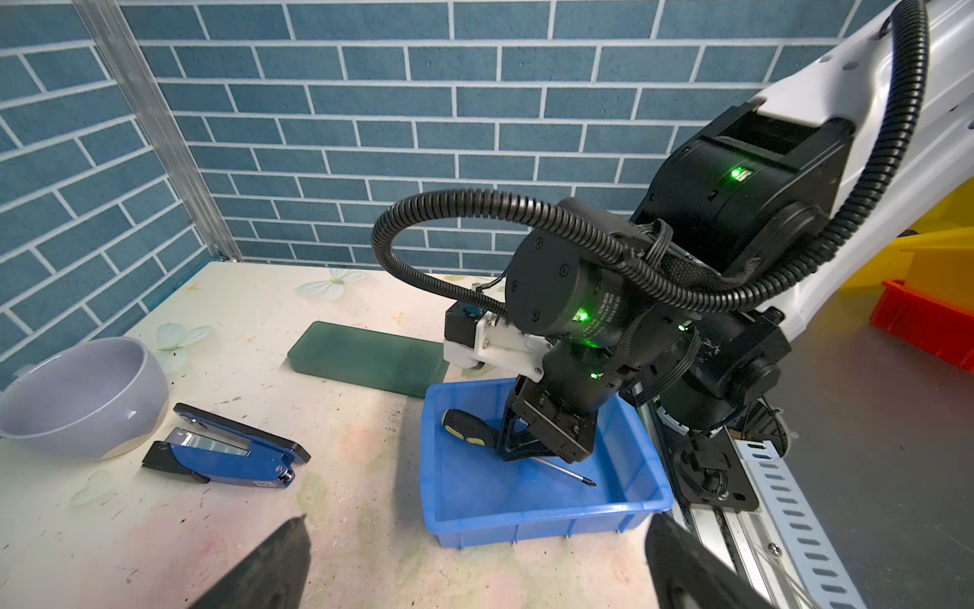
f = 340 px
Checking the flat block at pixel (369, 356) against the stapler at pixel (227, 454), the one with less depth is the stapler.
To fit around the flat block at pixel (369, 356), the fingers should spread 71 mm.
The span of the flat block at pixel (369, 356) along its longest direction is 198 mm.
The straight-line distance between the cup at pixel (78, 400) and the stapler at pixel (227, 454) is 187 mm.
